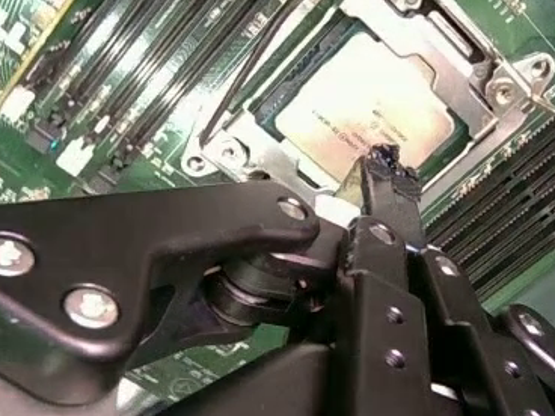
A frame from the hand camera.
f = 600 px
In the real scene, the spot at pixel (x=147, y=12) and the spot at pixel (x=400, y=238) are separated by 97 mm, point to point.
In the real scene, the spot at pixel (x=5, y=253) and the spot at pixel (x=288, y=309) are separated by 55 mm, point to point.
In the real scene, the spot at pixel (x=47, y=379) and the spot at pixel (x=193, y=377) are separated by 180 mm, point to point.
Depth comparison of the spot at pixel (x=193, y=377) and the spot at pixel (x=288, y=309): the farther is the spot at pixel (x=193, y=377).
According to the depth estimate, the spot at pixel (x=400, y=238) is 126 mm from the camera.
